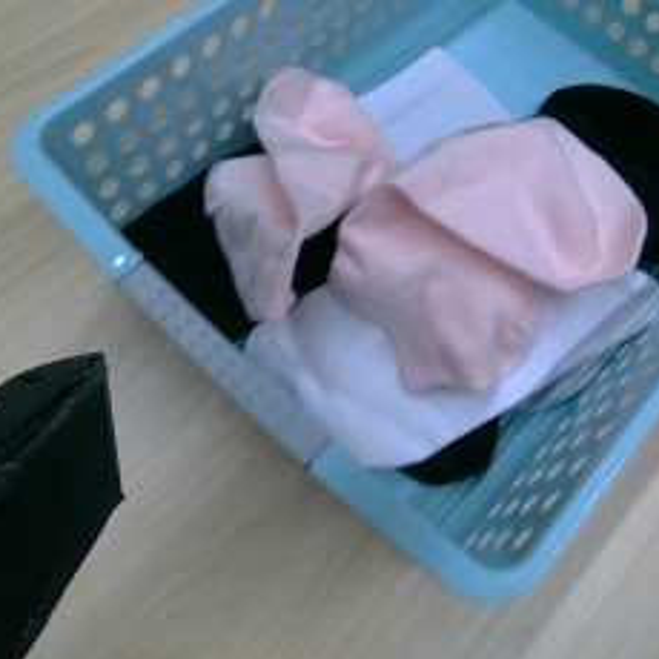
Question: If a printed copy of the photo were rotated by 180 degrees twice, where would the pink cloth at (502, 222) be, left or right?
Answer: right

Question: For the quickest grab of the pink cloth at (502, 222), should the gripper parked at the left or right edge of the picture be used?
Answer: right

